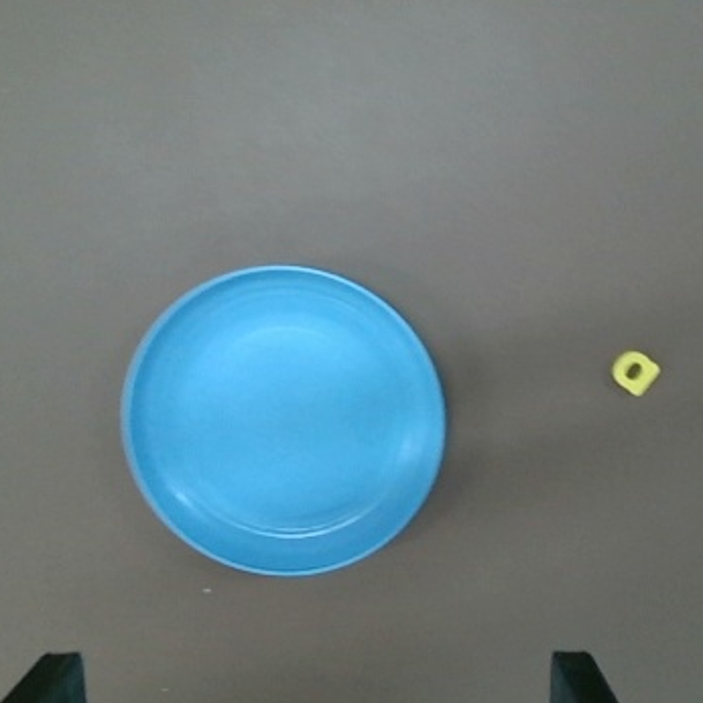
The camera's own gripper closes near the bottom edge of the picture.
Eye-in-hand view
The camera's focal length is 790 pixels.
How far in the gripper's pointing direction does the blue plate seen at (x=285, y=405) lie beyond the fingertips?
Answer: 33.9 cm
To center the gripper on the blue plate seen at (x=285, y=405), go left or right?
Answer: left
